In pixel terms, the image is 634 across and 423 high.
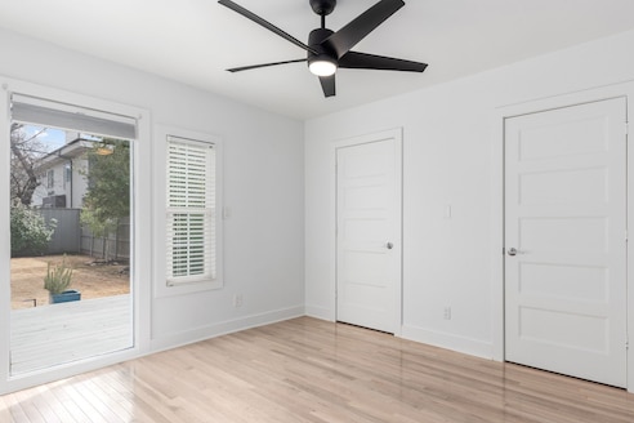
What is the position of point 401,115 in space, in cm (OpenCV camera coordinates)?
(93, -104, 414)

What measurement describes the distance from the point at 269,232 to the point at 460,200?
7.67 ft

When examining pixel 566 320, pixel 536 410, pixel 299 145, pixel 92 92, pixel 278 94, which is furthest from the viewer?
pixel 299 145

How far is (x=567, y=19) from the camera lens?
2553 mm

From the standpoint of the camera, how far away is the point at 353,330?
4.37 meters

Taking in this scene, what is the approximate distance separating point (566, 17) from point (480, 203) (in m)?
1.57

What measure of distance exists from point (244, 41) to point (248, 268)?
8.25ft

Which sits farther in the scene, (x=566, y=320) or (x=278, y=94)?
(x=278, y=94)

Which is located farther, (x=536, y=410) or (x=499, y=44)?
(x=499, y=44)

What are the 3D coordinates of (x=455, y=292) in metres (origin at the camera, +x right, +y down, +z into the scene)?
(1.36, 0.79, 3.62)

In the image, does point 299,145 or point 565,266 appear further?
point 299,145

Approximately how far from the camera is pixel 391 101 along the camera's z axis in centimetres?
424

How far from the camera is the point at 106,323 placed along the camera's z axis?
4.65 meters

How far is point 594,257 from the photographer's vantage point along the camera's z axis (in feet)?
9.08

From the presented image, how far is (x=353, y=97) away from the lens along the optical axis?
426 cm

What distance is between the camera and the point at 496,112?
3359 millimetres

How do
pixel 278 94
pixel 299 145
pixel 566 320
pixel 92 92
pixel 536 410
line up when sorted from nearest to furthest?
pixel 536 410 < pixel 566 320 < pixel 92 92 < pixel 278 94 < pixel 299 145

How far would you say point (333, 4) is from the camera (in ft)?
7.97

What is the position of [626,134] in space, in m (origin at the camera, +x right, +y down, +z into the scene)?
(2.27, -0.56, 2.64)

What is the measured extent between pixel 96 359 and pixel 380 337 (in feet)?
8.72

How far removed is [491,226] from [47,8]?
372 cm

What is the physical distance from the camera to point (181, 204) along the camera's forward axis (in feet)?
13.3

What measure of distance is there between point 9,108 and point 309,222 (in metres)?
3.15
